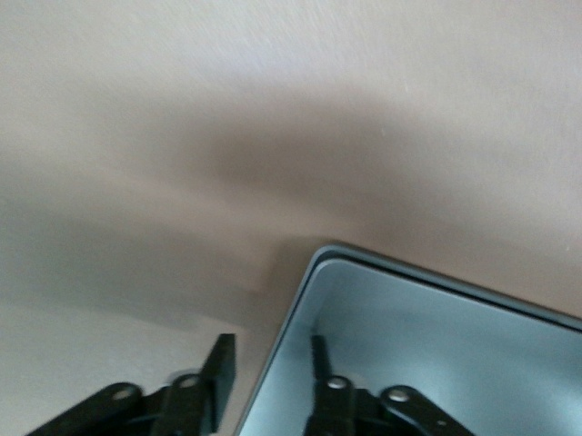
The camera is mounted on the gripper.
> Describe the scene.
A shiny blue-grey object with a rounded corner and a raised rim sits on a pale, smooth surface. Two black gripper fingers with visible screws reach in from the bottom edge. Soft, blurry shadows fall across the surface.
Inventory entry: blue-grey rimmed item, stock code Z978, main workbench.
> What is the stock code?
The stock code is Z978.
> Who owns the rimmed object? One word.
Unknown
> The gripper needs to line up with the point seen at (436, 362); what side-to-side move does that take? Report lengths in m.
0.084 to the right
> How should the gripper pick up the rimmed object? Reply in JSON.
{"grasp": "pinch the raised rim", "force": "gentle", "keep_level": true}
